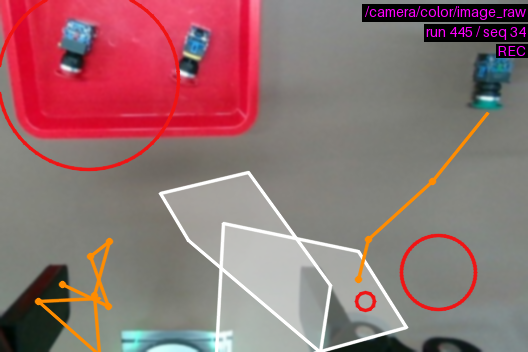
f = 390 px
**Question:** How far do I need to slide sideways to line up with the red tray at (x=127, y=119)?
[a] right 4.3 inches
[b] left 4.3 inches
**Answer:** b

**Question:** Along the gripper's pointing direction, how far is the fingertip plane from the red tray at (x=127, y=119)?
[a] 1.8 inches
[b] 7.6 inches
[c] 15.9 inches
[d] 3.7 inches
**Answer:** c

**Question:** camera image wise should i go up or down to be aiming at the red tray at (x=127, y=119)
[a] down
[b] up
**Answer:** b

